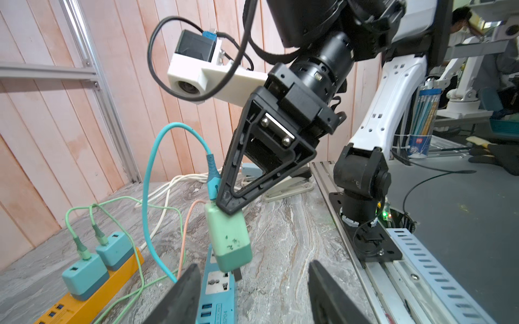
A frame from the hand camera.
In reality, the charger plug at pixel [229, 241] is 2.9 cm wide.
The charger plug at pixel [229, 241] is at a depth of 13.6 cm.
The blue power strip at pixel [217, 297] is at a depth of 24.8 cm.
